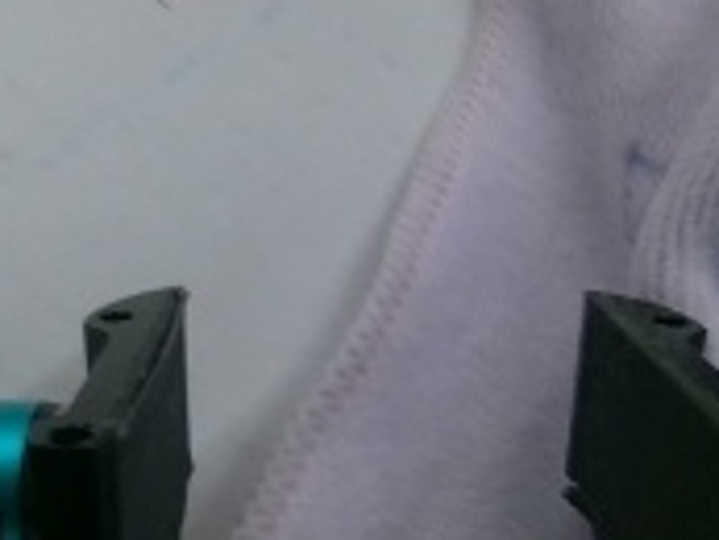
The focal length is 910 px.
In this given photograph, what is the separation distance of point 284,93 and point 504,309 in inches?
2.06

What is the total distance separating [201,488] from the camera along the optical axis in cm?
9.1

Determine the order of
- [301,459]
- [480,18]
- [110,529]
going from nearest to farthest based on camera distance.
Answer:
[110,529] < [301,459] < [480,18]

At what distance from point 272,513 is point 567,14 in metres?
0.092

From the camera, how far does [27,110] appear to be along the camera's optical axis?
0.423 feet

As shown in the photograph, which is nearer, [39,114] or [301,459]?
[301,459]

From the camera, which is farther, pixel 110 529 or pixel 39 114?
pixel 39 114

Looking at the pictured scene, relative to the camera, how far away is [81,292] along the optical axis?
11.6cm

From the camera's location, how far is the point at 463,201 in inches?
4.87

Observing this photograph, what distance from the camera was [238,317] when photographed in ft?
0.390

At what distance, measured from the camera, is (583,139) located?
13.0 centimetres

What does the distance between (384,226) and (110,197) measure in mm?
39

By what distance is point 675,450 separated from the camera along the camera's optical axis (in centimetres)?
8.0

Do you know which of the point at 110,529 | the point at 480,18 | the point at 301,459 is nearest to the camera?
the point at 110,529

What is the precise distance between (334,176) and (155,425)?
0.212ft

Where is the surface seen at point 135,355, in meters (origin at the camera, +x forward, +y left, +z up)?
(0.080, 0.020, -0.008)

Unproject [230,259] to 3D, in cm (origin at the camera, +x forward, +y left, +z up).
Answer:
(12.3, 1.8, 0.1)

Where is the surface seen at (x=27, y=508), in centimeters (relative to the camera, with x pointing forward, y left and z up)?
(7.0, 2.7, -1.9)

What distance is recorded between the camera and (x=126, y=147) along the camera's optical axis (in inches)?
5.08

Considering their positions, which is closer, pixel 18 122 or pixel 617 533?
pixel 617 533

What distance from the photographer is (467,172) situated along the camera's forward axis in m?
0.129

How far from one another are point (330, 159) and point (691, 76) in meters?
0.050

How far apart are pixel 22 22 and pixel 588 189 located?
8.8 cm
